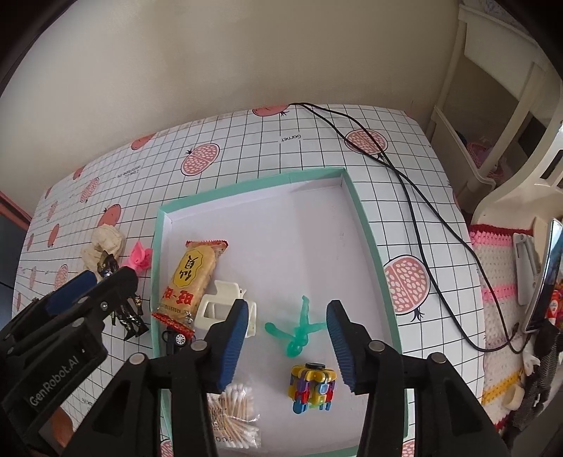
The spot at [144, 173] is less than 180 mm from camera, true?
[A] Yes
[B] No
[B] No
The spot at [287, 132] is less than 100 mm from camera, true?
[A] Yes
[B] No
[B] No
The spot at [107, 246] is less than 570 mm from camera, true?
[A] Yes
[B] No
[A] Yes
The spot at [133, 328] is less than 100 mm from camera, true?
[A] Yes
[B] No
[B] No
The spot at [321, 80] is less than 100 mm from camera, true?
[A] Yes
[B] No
[B] No
